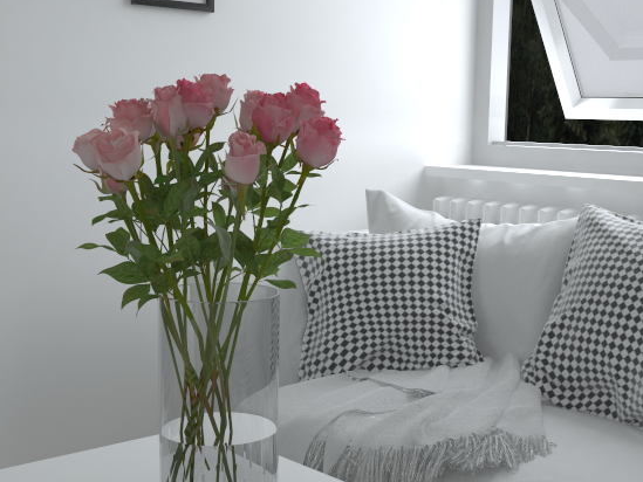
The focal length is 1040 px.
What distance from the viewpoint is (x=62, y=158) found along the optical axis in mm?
2372

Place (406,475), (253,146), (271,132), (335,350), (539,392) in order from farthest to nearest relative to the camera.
(335,350) → (539,392) → (406,475) → (271,132) → (253,146)

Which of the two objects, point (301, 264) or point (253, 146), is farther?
point (301, 264)

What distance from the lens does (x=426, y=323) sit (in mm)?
2332

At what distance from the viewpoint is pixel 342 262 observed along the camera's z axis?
2390mm

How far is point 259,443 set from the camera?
1.39 metres

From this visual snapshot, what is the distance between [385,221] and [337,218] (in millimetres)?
388

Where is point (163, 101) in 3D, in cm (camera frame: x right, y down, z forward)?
(-19, -17, 128)

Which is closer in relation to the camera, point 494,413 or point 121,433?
point 494,413

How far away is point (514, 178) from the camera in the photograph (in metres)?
2.86

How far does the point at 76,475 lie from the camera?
159 cm

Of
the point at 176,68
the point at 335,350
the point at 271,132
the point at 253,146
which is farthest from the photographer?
the point at 176,68

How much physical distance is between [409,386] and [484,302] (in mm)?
347

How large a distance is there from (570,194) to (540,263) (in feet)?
1.60

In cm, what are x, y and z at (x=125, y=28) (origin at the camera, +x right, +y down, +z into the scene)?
(-44, -48, 244)

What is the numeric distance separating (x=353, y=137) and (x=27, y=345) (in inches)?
42.0

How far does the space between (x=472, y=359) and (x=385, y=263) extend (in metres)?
0.29

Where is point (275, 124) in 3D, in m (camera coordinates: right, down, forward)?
(-0.06, -0.15, 1.35)

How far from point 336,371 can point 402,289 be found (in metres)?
0.24

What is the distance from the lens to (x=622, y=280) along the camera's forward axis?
6.93 ft

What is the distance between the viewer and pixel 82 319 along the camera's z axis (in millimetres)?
2442

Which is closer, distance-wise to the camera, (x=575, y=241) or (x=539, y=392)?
(x=539, y=392)

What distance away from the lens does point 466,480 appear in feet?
5.95
